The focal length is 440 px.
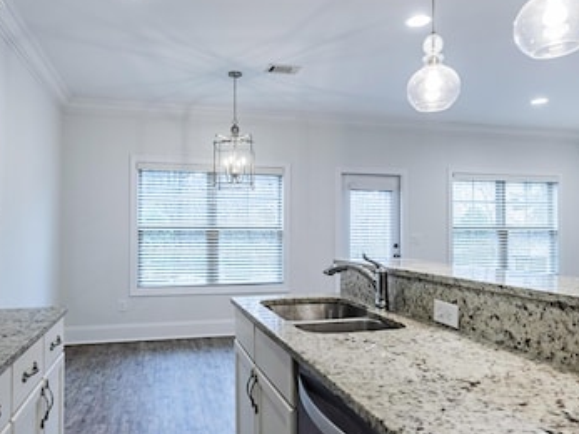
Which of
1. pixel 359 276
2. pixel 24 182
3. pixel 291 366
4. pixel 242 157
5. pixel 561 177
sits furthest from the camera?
pixel 561 177

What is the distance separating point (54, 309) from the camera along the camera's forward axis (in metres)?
1.99

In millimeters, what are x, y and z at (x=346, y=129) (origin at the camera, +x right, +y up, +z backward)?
(702, 1120, -5732)

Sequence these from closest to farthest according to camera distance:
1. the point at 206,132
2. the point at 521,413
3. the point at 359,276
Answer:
the point at 521,413 < the point at 359,276 < the point at 206,132

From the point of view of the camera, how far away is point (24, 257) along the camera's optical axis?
3.34m

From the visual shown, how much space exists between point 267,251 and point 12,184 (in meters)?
2.97

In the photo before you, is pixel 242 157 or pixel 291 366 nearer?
pixel 291 366

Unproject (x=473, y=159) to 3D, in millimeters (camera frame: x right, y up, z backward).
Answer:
(2499, 787, -6288)

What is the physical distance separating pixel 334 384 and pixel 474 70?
390 cm

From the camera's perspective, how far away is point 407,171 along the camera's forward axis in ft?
19.6

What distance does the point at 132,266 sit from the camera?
484cm

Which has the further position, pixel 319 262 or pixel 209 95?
pixel 319 262

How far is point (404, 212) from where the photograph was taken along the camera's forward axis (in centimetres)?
595

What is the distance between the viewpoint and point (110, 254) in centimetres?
478

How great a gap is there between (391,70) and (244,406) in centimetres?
320

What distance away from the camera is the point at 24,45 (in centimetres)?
318

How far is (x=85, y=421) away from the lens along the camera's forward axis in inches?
111

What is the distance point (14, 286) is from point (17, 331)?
6.09 ft

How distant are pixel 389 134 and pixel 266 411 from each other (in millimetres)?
4796

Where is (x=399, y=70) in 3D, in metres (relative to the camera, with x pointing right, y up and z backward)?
(0.98, 1.32, -4.11)

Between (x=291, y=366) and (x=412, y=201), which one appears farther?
(x=412, y=201)

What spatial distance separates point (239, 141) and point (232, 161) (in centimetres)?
19

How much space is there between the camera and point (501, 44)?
11.8ft
